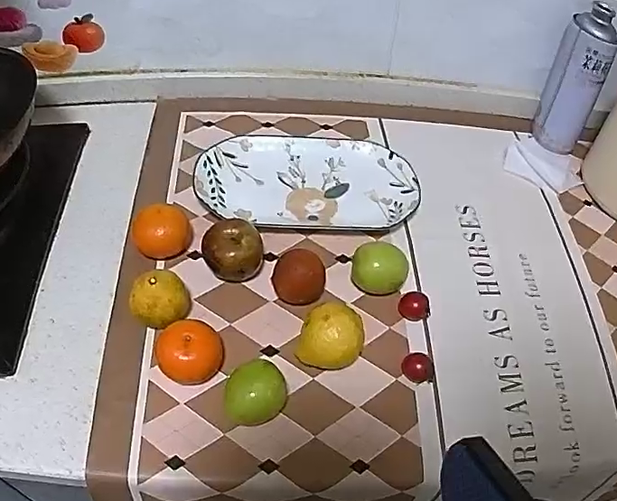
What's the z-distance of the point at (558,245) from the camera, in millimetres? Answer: 690 mm
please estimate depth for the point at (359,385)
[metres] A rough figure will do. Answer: 0.54 m
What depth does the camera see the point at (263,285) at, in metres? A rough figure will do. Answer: 0.60 m
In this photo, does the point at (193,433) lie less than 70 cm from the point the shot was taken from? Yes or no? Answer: yes
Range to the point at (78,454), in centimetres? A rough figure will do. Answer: 45 cm
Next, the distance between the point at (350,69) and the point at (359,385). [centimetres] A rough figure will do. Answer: 48 cm
